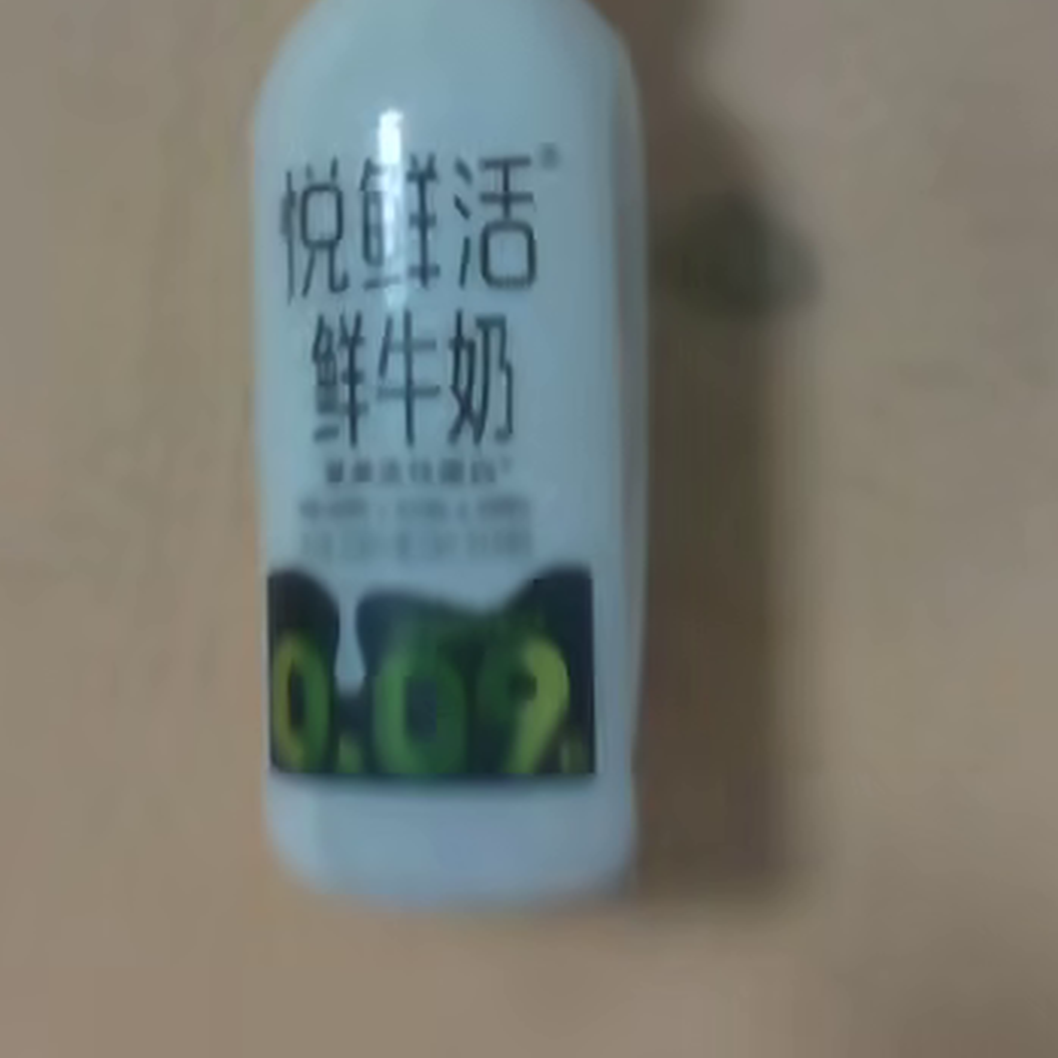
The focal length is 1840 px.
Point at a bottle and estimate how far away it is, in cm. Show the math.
Pixel: (447, 122)
Edges: (259, 331), (644, 331)
Size in pixels = 644 - 259 = 385 px
Physical size: about 5.1 cm
Distance from the camera = focal length * physical size / size in pixels = 1840 * 5.1 / 385 = 24.4 cm
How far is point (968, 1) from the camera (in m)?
0.297
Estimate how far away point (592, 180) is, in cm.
23.6
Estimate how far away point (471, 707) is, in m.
0.230
